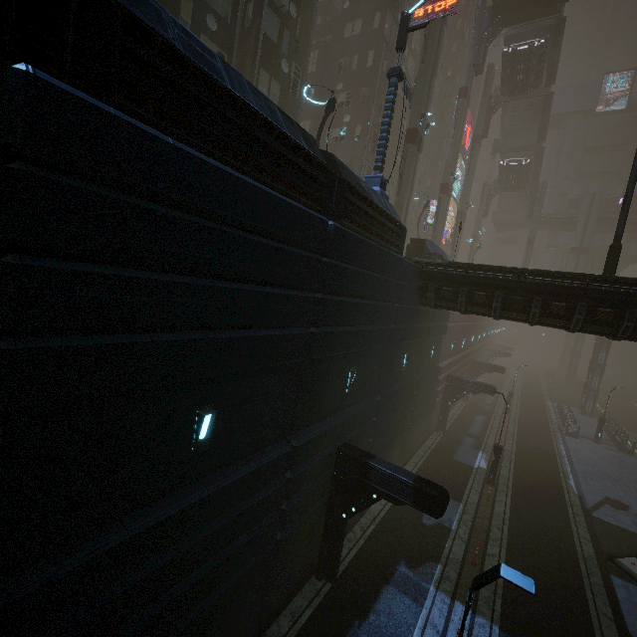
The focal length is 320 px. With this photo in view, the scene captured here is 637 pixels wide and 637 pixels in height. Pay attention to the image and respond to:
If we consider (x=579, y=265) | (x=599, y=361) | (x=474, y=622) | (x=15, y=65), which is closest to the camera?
(x=15, y=65)

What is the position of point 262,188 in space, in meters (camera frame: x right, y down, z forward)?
(-1.05, -2.42, 5.93)

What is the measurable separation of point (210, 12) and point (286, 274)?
17.5 m

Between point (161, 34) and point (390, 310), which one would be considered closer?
point (161, 34)

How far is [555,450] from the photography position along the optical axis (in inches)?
1049

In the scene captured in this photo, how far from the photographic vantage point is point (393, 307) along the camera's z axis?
12828 mm

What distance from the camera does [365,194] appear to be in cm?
1028

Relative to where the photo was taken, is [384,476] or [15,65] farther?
[384,476]

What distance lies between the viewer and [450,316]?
73.9 feet

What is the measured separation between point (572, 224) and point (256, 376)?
2415 inches

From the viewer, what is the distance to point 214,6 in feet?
53.0

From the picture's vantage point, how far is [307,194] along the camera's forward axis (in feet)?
25.9

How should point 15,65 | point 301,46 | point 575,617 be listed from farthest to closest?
1. point 301,46
2. point 575,617
3. point 15,65

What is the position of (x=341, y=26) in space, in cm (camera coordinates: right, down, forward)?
(207, -2588, 2822)

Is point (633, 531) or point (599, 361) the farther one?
point (599, 361)

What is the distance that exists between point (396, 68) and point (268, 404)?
13315mm

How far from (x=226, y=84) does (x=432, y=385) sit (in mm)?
20913

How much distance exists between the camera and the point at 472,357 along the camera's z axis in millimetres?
37938

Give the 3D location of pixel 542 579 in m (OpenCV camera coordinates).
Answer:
(9.13, 10.63, 12.96)

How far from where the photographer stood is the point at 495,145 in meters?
43.0

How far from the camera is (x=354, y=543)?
13.2 meters

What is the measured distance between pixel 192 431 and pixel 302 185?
582cm

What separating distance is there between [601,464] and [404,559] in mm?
22917
